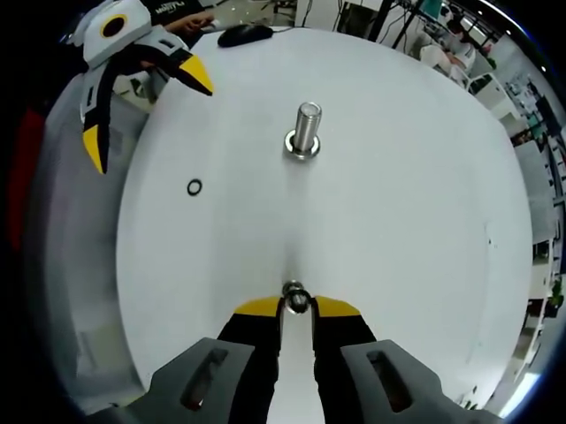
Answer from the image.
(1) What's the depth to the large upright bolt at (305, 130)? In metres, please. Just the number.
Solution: 0.146
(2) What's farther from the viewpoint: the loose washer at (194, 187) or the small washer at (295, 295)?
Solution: loose washer
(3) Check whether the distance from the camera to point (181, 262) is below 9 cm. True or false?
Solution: false
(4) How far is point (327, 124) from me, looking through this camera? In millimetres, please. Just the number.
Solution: 205
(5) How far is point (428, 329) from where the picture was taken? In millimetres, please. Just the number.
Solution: 163
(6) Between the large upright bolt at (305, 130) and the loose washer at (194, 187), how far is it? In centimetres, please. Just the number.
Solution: 12.7
